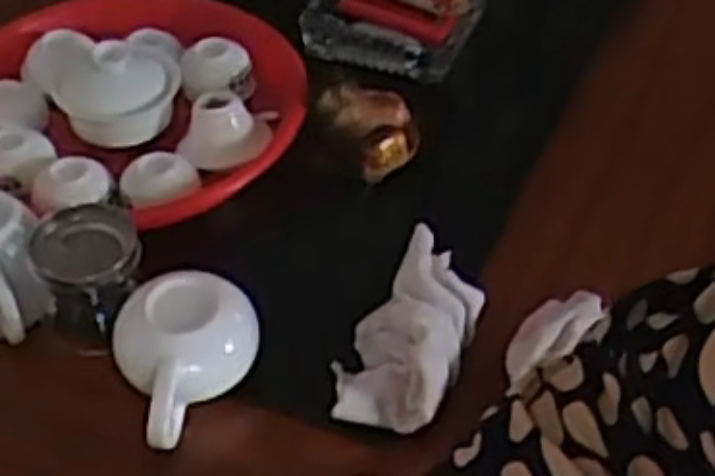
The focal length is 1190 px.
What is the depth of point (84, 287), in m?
0.658
